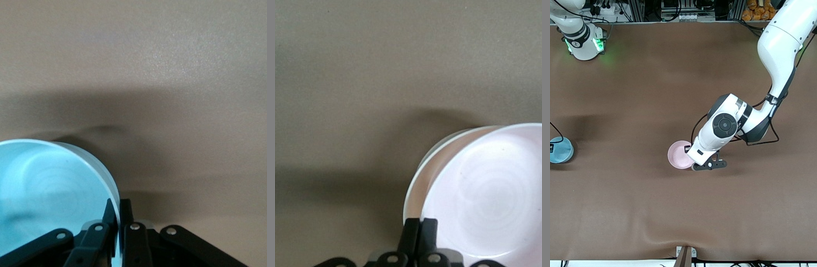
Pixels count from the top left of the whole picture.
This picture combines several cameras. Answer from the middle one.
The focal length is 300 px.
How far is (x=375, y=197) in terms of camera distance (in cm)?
22.7

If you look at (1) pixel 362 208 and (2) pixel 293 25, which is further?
(1) pixel 362 208

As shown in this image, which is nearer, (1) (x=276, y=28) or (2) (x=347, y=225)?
(1) (x=276, y=28)

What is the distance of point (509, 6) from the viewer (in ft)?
0.679

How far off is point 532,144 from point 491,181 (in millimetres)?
38

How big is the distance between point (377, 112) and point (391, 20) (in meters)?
0.063

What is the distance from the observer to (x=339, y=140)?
217 millimetres

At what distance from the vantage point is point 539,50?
8.47 inches

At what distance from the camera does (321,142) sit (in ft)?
0.708

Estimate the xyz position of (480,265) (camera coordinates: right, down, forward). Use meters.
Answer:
(0.027, 0.049, 0.109)

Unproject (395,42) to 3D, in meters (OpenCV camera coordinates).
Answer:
(-0.009, -0.062, 0.206)

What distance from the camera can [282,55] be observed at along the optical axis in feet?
0.664

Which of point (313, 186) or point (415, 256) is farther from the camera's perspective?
point (313, 186)

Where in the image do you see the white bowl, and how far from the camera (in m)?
[431,165], 0.193 m

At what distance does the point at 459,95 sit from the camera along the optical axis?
0.217 meters

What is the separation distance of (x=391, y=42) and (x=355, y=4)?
1.26 inches

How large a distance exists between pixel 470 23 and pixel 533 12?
0.156 feet

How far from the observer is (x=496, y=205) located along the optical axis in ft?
0.680
